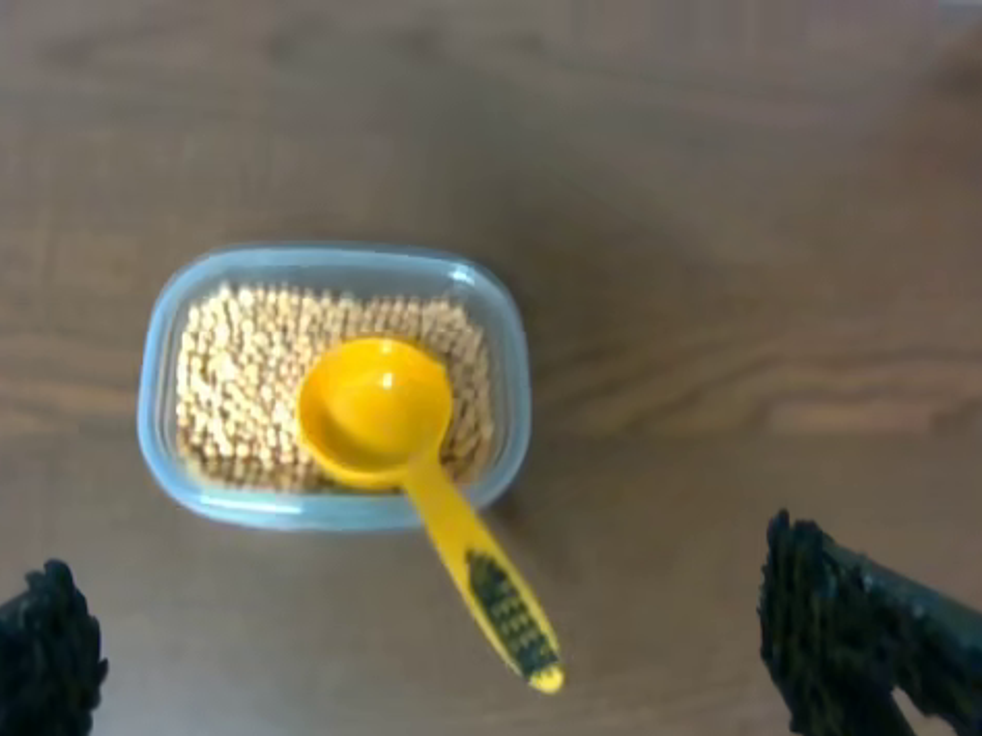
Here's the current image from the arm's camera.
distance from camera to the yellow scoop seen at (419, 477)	26.4cm
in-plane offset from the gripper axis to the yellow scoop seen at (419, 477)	Right: 0.6cm and down: 7.7cm
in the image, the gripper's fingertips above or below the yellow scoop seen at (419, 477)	Below
